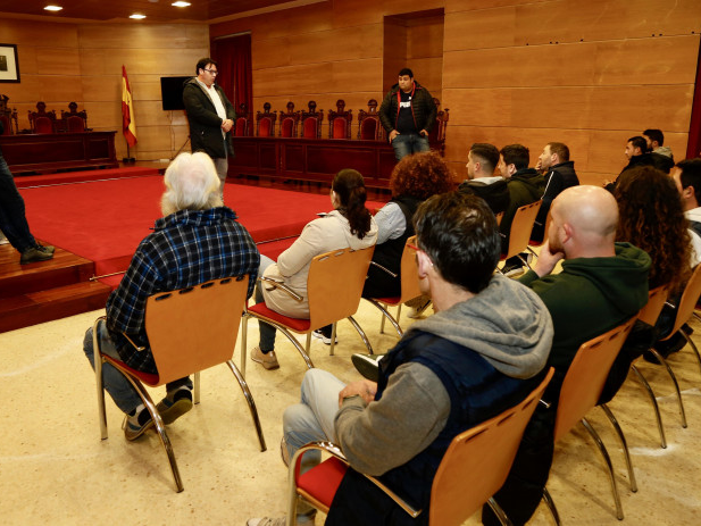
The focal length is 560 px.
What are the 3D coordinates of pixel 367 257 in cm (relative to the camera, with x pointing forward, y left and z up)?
(259, -8, 3)

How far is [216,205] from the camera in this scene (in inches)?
80.3

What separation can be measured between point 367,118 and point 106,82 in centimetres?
601

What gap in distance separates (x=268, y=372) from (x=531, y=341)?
6.28 ft

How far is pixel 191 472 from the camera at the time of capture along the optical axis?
2019 millimetres

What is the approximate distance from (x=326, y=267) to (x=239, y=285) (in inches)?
18.9

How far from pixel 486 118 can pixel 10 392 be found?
6798mm

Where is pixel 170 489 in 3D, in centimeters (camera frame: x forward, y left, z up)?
(192, 63, -79)

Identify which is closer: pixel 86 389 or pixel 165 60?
pixel 86 389

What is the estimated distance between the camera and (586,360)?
149 centimetres

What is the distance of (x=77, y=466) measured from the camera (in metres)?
2.01

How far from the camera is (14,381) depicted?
261cm

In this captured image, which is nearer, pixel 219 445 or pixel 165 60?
pixel 219 445

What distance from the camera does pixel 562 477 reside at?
2.06 meters

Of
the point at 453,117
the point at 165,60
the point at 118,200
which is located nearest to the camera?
the point at 118,200

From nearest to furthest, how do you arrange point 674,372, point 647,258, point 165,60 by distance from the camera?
point 647,258 < point 674,372 < point 165,60

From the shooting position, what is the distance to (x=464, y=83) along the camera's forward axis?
7916 mm

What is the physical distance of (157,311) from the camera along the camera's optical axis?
1764 mm

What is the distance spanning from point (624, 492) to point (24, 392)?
252cm

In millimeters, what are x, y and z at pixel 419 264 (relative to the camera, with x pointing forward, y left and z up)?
(1255, -154, -2)

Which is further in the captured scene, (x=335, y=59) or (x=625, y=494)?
(x=335, y=59)

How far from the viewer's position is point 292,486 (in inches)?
55.5

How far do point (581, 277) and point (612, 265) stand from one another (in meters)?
0.09
